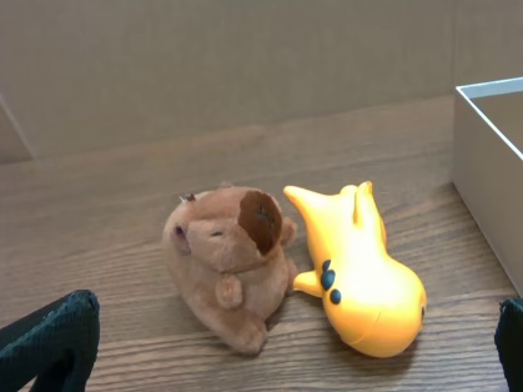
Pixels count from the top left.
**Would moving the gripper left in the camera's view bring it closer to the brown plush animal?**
yes

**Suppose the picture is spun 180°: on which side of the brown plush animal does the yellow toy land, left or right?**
left

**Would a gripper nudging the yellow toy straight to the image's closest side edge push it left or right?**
right

